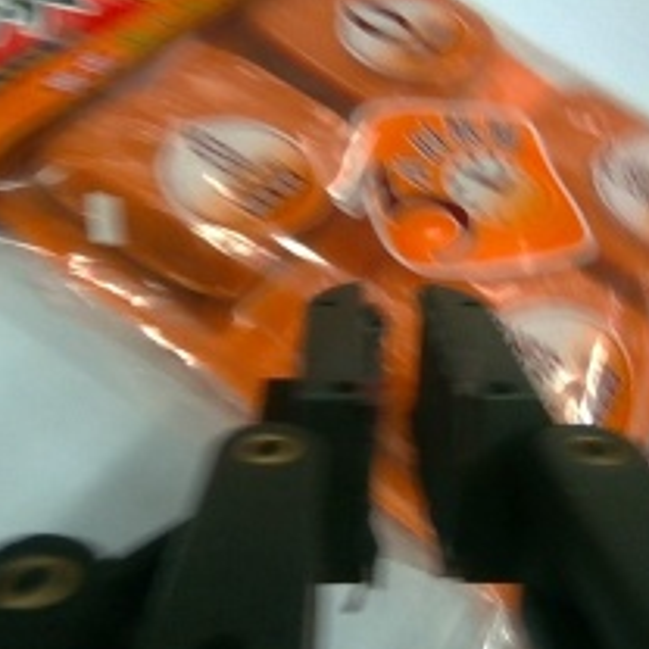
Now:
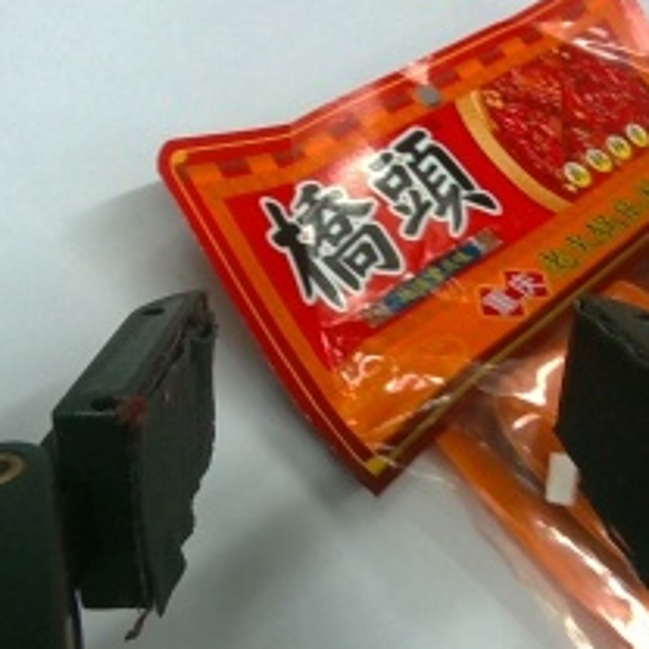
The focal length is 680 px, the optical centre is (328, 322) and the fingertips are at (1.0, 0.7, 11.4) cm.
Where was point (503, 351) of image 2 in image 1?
[61, 120]
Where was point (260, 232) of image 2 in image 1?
out of view
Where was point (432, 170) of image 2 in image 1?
out of view
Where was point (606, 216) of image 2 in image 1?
out of view
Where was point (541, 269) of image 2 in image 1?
[117, 49]
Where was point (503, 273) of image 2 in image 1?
[78, 58]
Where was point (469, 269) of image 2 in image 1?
[45, 63]
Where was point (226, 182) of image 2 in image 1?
out of view
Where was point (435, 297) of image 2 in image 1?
[2, 91]
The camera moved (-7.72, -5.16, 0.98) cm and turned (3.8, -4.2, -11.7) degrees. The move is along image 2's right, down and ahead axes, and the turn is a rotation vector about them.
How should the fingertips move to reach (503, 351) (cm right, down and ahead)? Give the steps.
Match in image 1: (61, 120)
Lens distortion: small
Corrected for the turn = (61, 120) rotated by (-3.8, 4.2, 11.7) degrees = (161, 129)
Disparity in x = 161 − 503 = -342 px
Pixels from centre = 161 − 328 = -167 px
Depth = (focal length × move right − pixels from centre × move ahead) ÷ disparity = (680 × (-7.72) − (-167) × 0.98) ÷ (-342) = (-5249.6 − (-163.66)) ÷ (-342) = -5085.94 ÷ (-342) = 14.9 cm
Right of the camera = (x − centre x) × depth ÷ focal length = (503 − 328) × 14.9 ÷ 680 = 3.8 cm
Down from the camera = (y − centre y) × depth ÷ focal length = (351 − 322) × 14.9 ÷ 680 = 0.6 cm
From the fingertips = (right, down, depth) − fingertips = (3.8, 0.6, 14.9) − (1.0, 0.7, 11.4) = (2.8, -0.1, 3.5) cm
Is that point where the fingertips would close? no
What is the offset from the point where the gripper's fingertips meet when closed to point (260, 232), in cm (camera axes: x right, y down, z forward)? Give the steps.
Match in image 1: out of view, so can't triangulate
Estimated depth ≈ 15.3 cm
Right of the camera = (x − centre x) × depth ÷ focal length = (260 − 328) × 15.3 ÷ 680 = -1.5 cm
Down from the camera = (y − centre y) × depth ÷ focal length = (232 − 322) × 15.3 ÷ 680 = -2.0 cm
From the fingertips = (right, down, depth) − fingertips = (-1.5, -2.0, 15.3) − (1.0, 0.7, 11.4) = (-2.5, -2.7, 3.9) cm
Is that point where the fingertips would close? no
